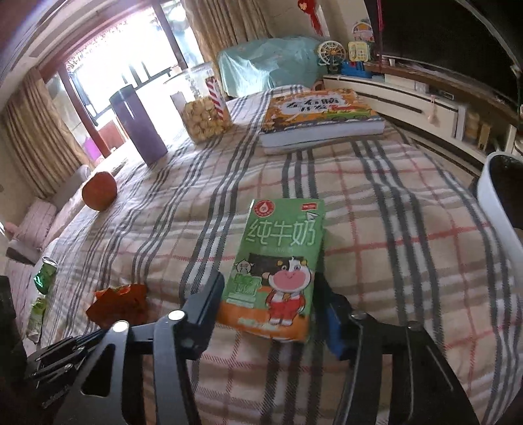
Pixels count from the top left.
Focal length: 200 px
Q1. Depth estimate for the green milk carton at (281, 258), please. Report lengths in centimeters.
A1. About 10.3 cm

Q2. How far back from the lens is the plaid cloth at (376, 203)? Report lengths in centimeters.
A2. About 13.4 cm

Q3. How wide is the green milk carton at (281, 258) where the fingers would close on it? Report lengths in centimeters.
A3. About 4.4 cm

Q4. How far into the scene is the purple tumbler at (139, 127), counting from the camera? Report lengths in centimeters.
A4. About 32.9 cm

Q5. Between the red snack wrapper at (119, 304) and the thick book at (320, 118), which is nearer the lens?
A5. The red snack wrapper

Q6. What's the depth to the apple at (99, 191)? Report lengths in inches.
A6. About 12.5 in

